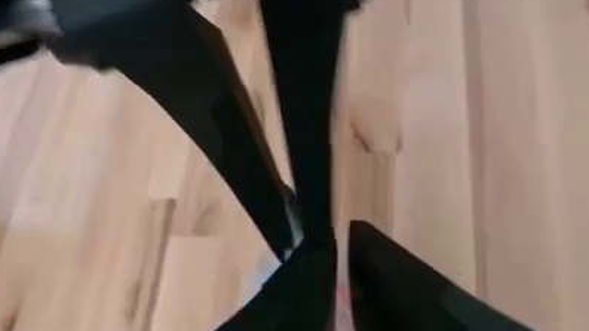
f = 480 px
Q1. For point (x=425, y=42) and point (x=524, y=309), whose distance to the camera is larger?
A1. Point (x=425, y=42) is further away.

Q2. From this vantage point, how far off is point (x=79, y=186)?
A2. Roughly 431 mm from the viewpoint.

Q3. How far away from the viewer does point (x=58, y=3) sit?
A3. Its depth is about 99 mm.

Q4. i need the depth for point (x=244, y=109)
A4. Point (x=244, y=109) sits about 113 mm away.

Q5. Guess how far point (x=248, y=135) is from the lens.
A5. Roughly 114 mm from the viewpoint.

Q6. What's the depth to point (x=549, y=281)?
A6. About 273 mm.

